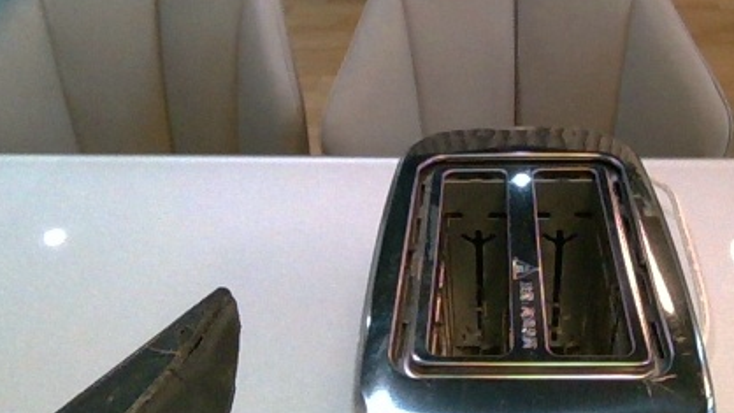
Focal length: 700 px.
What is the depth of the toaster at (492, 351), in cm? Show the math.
Actual span ≈ 15.0 cm
Edges: (359, 351), (703, 351)
Apparent span = 703 - 359 = 344 px
Depth = focal length × actual span / apparent span = 700 × 15.0 / 344 = 30.5 cm
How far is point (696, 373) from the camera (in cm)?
29.2
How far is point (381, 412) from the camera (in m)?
0.280
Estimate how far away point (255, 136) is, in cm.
92.4
